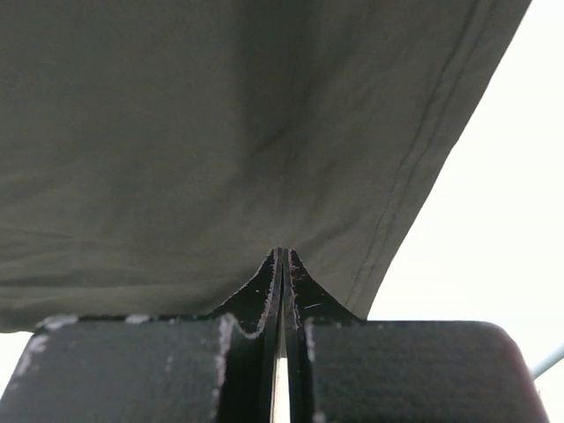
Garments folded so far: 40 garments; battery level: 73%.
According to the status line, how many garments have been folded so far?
40 garments
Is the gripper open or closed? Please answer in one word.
Closed
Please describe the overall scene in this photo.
A large piece of dark grey fabric with a stitched hem lies across a bright white surface. The black jaws of a gripper extend into view from the bottom edge, with their tips meeting over the fabric.
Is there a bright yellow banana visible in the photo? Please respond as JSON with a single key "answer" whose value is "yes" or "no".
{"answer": "no"}
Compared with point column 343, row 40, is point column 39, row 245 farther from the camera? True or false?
True
